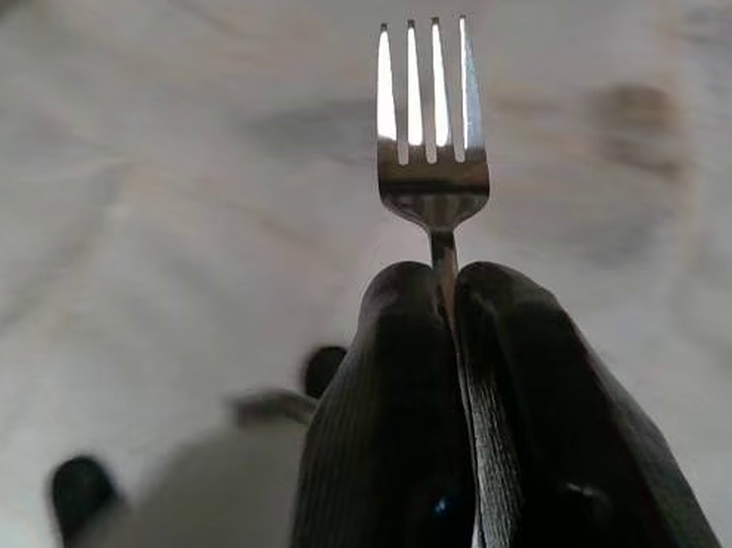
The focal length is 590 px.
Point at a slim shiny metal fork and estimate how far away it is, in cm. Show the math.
Pixel: (439, 194)
Opposite edges: (378, 184), (487, 169)
Size in the image = √((487 − 378)² + (184 − 169)²) = 110 px
Real size ≈ 2.2 cm
Distance = focal length × real size ÷ size in the image = 590 × 2.2 ÷ 110 = 11.8 cm
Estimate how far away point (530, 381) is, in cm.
6.3
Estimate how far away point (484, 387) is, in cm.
7.1
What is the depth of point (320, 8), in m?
0.753
